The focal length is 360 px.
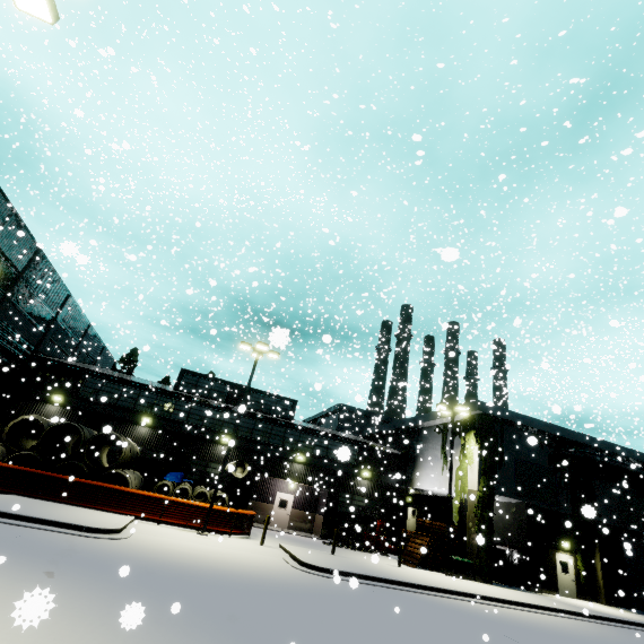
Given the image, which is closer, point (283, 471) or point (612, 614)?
point (612, 614)

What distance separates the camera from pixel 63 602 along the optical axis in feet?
23.6

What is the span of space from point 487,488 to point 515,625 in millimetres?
10734

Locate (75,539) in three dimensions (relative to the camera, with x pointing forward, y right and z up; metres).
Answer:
(12.36, -8.07, -7.13)

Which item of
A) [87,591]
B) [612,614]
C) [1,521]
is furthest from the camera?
[612,614]

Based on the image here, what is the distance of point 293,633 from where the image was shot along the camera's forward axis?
804cm

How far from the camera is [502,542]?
25600 mm

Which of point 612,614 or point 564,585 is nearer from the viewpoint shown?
point 612,614

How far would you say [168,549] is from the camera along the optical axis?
13816 millimetres

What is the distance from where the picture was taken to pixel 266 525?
1912 cm

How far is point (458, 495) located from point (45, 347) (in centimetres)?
3755

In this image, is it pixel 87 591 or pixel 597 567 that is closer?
pixel 87 591

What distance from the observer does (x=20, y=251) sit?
26.3m

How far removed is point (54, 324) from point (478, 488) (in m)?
37.8

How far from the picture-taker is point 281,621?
28.2 ft

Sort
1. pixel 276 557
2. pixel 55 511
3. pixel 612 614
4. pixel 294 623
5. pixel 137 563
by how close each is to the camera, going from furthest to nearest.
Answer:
1. pixel 612 614
2. pixel 276 557
3. pixel 55 511
4. pixel 137 563
5. pixel 294 623

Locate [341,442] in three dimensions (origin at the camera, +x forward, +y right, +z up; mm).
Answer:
(31518, 1801, -10374)

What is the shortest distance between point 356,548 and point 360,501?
201 inches

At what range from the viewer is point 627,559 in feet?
84.8

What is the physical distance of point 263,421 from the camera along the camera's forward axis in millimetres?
30144

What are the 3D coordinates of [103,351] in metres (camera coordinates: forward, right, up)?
(49.21, -28.87, -3.89)

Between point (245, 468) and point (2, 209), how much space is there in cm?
2227

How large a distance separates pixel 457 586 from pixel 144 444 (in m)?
21.9
